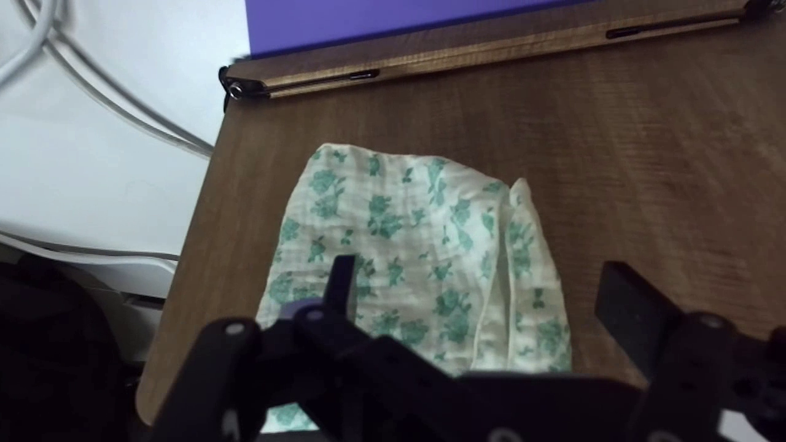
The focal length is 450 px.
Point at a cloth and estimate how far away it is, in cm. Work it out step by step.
Position in the image: (457, 292)
Endpoints: (282, 225), (562, 295)
Span in pixels = √((562 − 282)² + (295 − 225)²) = 289 px
Physical span ≈ 14.0 cm
Distance = focal length × physical span / span in pixels = 450 × 14.0 / 289 = 21.8 cm
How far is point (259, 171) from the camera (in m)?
0.30
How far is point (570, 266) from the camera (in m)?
0.22
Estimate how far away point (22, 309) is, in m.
0.46
